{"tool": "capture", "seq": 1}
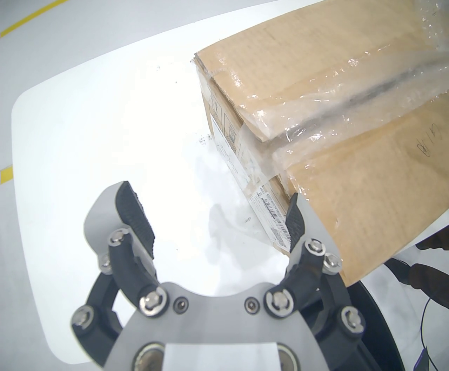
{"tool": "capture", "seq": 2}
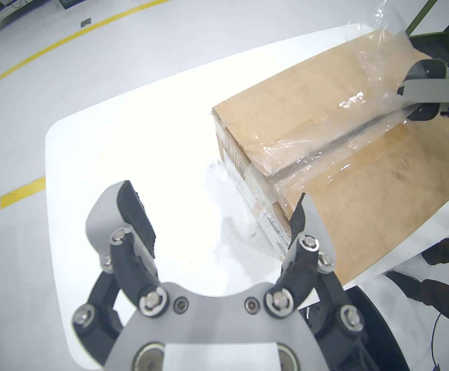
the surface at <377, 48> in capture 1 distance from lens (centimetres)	14.8
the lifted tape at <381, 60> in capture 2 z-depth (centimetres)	20.8
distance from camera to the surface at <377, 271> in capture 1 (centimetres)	53.4
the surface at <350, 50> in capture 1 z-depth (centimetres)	14.9
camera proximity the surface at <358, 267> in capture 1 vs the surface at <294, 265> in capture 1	surface at <294, 265> in capture 1
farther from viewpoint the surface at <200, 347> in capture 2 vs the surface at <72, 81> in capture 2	surface at <72, 81> in capture 2
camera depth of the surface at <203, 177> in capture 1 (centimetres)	30.7
